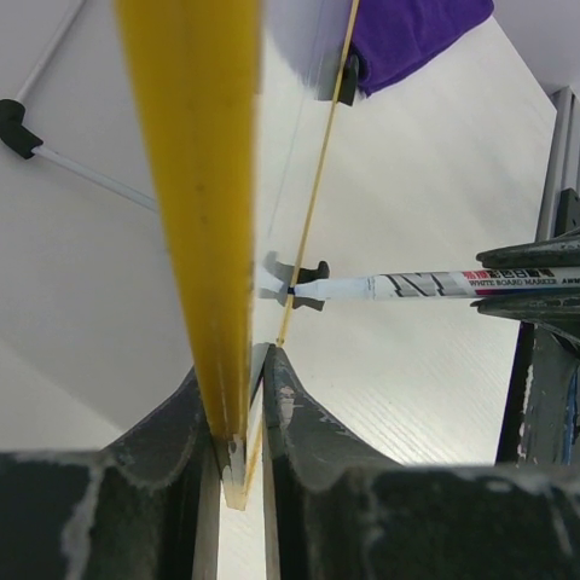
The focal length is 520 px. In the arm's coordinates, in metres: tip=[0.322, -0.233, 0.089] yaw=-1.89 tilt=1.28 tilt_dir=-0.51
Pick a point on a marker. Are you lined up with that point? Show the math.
Marker: pixel (475, 283)
Spot straight below the gripper: (129, 395)
Error right in the image ≈ 0.081 m
Error up in the image ≈ 0.030 m
Image right, in the arm's axes = (cos(yaw), sin(yaw)) = (cos(-1.89), sin(-1.89)) = (-0.314, -0.949)
Image up, in the arm's axes = (-sin(yaw), cos(yaw)) = (0.949, -0.314)
Move = error right · image right + error up · image up = 0.081 · (-0.314, -0.949) + 0.030 · (0.949, -0.314) = (0.003, -0.086) m
Goal = tip + move = (0.322, -0.233) + (0.003, -0.086) = (0.325, -0.319) m
Length of the move = √(0.003² + (-0.086)²) = 0.086 m
Lined up (within 0.02 m)? 0.086 ≥ 0.02, so no
